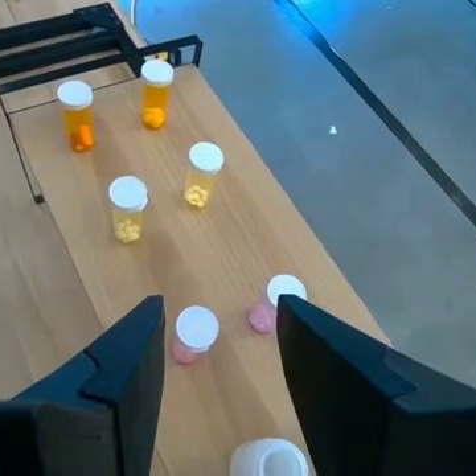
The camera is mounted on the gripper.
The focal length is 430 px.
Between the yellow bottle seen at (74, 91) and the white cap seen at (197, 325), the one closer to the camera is the white cap.
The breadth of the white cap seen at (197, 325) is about 26 mm.
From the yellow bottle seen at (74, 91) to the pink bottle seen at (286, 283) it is 218 mm.
